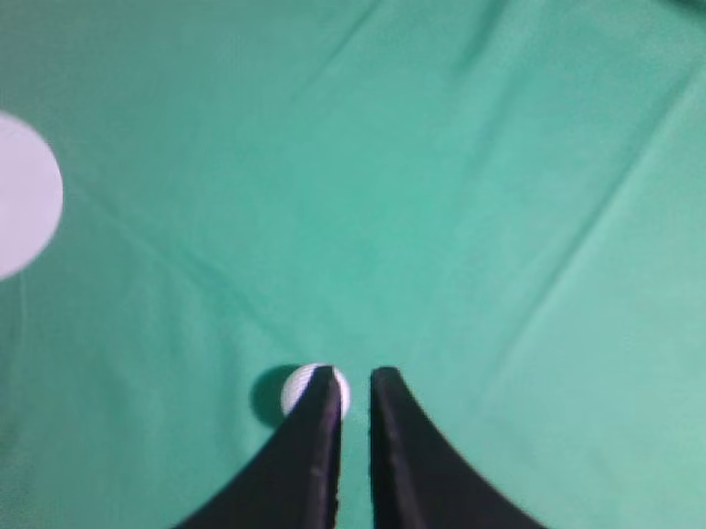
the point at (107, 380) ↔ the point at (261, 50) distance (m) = 0.259
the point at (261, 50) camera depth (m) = 0.410
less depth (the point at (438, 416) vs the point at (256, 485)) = point at (256, 485)
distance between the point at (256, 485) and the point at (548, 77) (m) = 0.388
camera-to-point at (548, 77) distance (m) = 0.395
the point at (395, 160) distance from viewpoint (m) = 0.386
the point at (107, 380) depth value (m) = 0.358
